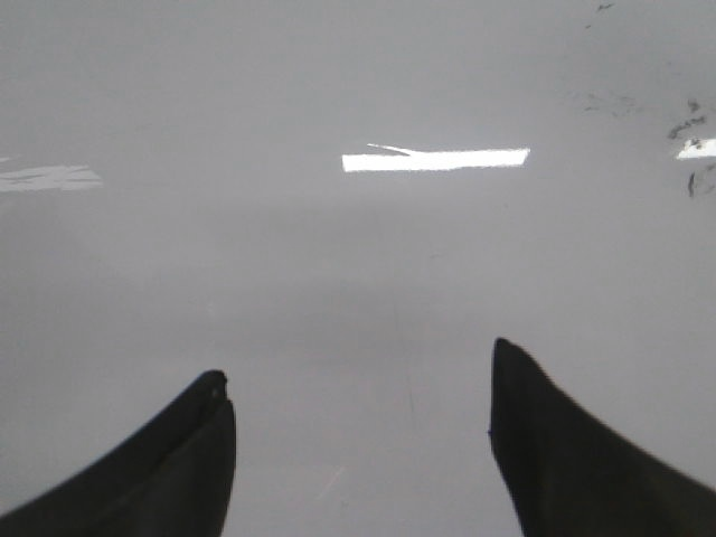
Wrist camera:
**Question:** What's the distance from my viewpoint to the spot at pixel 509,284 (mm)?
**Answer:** 351mm.

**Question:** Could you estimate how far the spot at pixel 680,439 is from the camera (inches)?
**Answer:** 13.9in.

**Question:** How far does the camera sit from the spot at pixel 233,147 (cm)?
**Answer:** 35.5cm.

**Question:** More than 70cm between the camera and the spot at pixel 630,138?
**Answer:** No.

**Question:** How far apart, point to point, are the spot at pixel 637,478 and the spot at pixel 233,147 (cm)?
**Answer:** 32.1cm.

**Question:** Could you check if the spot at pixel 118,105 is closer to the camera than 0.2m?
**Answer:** No.

